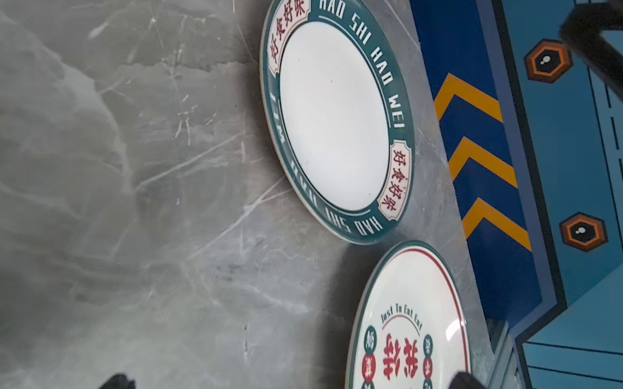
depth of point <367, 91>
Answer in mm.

306

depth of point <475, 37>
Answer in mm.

459

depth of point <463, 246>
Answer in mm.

443

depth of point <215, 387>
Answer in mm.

169

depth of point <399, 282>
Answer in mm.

299

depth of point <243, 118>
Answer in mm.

204

